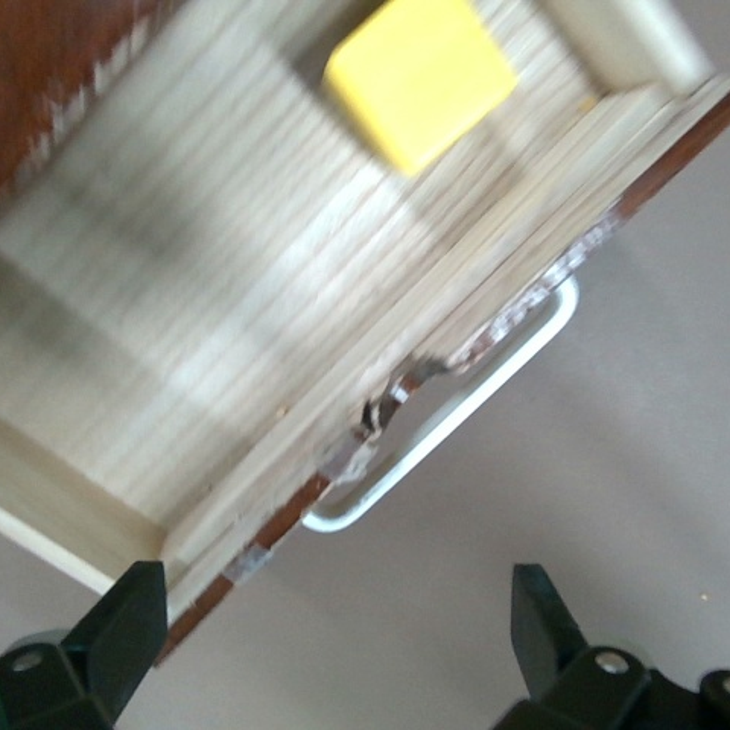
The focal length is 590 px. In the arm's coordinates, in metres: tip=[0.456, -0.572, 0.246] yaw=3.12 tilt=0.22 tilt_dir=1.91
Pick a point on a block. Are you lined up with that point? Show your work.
Block: at (420, 72)
Going straight down, the gripper lands at: (335, 477)
Gap right in the image ≈ 0.035 m
Gap up in the image ≈ 0.147 m
Image right, in the arm's axes = (cos(yaw), sin(yaw)) = (cos(3.12), sin(3.12)) = (-1.000, 0.022)
Image up, in the arm's axes = (-sin(yaw), cos(yaw)) = (-0.022, -1.000)
Move = gap right × image right + gap up × image up = 0.035 × (-1.000, 0.022) + 0.147 × (-0.022, -1.000) = (-0.038, -0.146) m
Goal = tip + move = (0.456, -0.572) + (-0.038, -0.146) = (0.418, -0.718) m
Distance to move = √((-0.038)² + (-0.146)²) = 0.151 m
Lined up (within 0.02 m)? 0.151 ≥ 0.02, so no
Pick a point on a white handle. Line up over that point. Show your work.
White handle: at (345, 513)
Going straight down, the gripper lands at: (335, 477)
Gap right in the image ≈ 0.004 m
Gap up in the image ≈ -0.036 m
Image right, in the arm's axes = (cos(yaw), sin(yaw)) = (cos(3.12), sin(3.12)) = (-1.000, 0.022)
Image up, in the arm's axes = (-sin(yaw), cos(yaw)) = (-0.022, -1.000)
Move = gap right × image right + gap up × image up = 0.004 × (-1.000, 0.022) + (-0.036) × (-0.022, -1.000) = (-0.003, 0.036) m
Goal = tip + move = (0.456, -0.572) + (-0.003, 0.036) = (0.453, -0.536) m
Distance to move = √((-0.003)² + 0.036²) = 0.036 m
Lined up already (within 0.02 m)? 0.036 ≥ 0.02, so no
